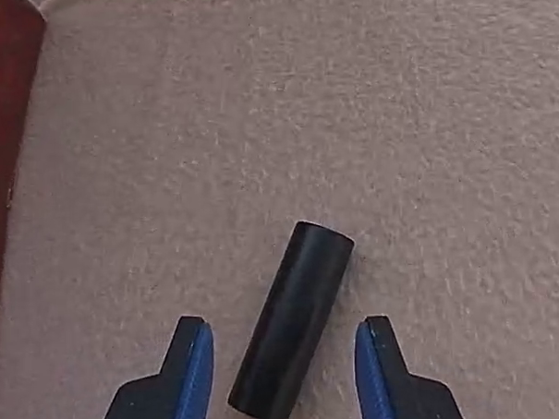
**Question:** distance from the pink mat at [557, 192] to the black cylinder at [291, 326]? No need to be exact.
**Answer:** 0.08 m

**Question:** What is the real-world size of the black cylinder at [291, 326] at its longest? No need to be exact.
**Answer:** 0.05 m

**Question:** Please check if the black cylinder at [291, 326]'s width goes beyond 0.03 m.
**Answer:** Nope

